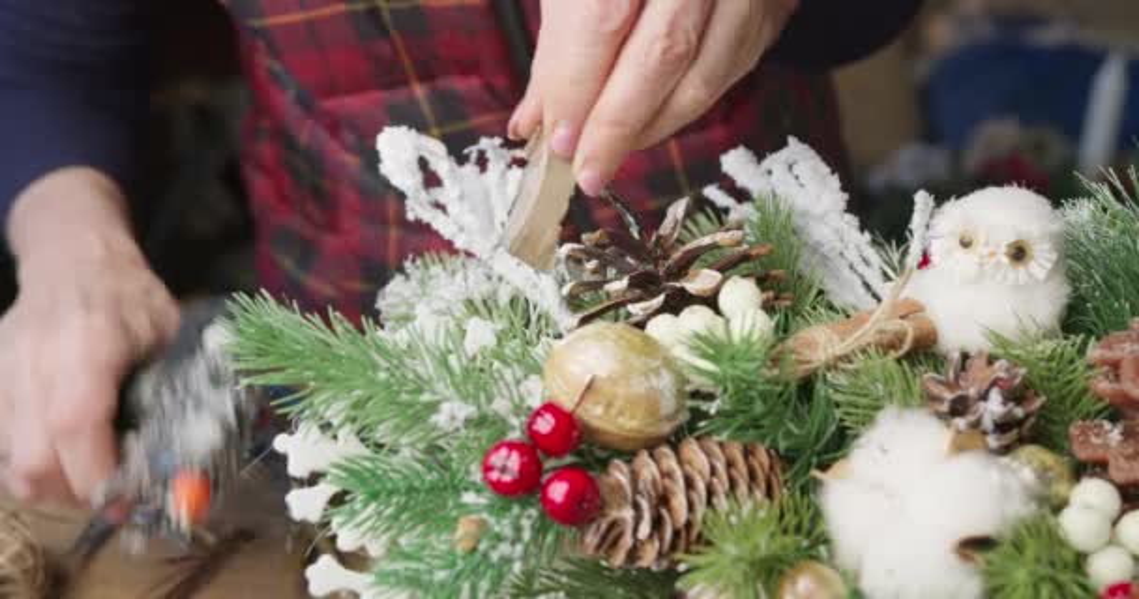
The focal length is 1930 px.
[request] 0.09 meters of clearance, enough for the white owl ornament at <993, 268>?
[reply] Yes.
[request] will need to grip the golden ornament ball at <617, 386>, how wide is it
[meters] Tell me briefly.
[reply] I'd estimate 0.037 meters.
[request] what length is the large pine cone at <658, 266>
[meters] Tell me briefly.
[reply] Around 0.071 meters long.
